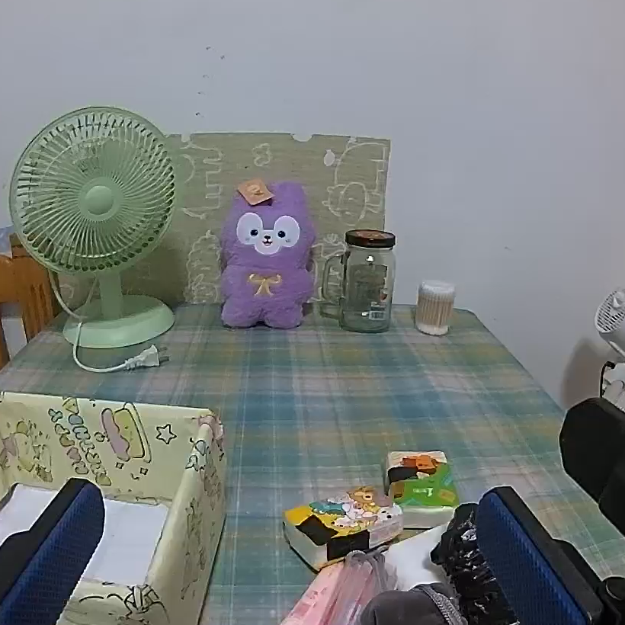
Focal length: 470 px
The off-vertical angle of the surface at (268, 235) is 37 deg.
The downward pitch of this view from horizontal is 21 deg.
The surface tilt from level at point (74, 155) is 88 deg.
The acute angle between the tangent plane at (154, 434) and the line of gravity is 9 deg.
